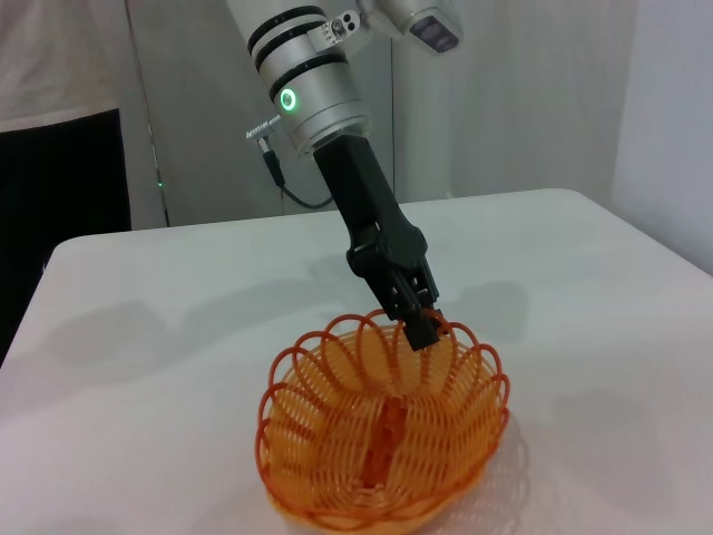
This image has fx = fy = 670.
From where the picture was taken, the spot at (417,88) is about 2016 mm away.
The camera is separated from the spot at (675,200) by 729 mm.
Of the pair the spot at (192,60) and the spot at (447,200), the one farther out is the spot at (192,60).
